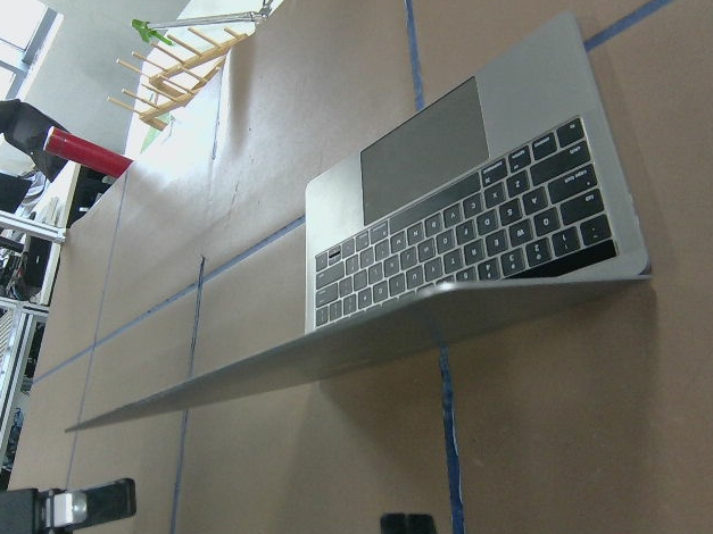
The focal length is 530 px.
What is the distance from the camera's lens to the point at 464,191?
0.405m

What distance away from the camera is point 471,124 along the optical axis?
0.420m

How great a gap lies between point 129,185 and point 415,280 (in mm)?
889

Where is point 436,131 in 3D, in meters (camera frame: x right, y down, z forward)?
(0.068, -0.116, 0.448)

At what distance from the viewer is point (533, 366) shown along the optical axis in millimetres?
332

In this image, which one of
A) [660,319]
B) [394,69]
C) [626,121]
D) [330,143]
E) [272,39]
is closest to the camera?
[660,319]

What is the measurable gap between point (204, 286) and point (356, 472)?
381 millimetres

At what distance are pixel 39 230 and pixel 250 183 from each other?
99.6 cm

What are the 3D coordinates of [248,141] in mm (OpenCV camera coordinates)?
(-151, -176, 736)

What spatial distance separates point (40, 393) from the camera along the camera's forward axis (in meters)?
1.151

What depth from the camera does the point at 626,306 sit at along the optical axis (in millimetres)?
301

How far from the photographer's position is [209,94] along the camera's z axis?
904 millimetres

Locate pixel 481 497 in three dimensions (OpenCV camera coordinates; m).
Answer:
(0.079, 0.146, 0.333)

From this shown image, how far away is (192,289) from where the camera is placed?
733mm

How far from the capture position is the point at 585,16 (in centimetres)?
37.8

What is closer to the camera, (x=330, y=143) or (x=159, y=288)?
(x=330, y=143)

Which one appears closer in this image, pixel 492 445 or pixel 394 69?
pixel 492 445

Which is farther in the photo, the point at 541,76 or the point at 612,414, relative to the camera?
the point at 541,76

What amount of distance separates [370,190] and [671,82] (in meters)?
0.253

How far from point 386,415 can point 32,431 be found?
1.029 metres

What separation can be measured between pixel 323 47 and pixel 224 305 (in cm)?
34.4

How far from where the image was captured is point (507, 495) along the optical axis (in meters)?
0.321

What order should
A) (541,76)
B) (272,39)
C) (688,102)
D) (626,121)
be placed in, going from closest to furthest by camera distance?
1. (688,102)
2. (626,121)
3. (541,76)
4. (272,39)
